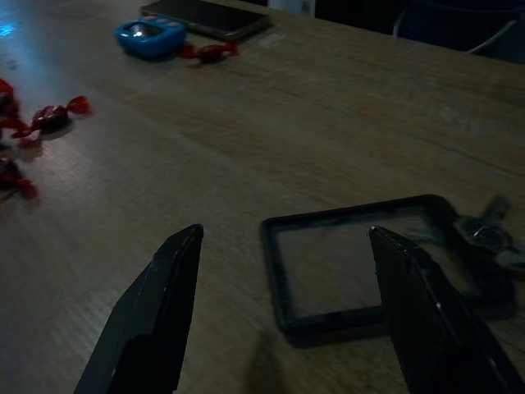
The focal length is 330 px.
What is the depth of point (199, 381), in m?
0.13
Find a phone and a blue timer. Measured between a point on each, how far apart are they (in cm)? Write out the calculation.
Phone: pixel (223, 22), depth ≈ 37.1 cm
Blue timer: pixel (150, 37), depth ≈ 32.4 cm
Offset across the image ≈ 7.8 cm
Depth offset = 37.1 - 32.4 = 4.7 cm
Total distance = sqrt(offset across the image^2 + depth offset^2) = sqrt(7.8^2 + 4.7^2) = 9.1 cm
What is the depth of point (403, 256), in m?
0.09
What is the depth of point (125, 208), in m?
0.20
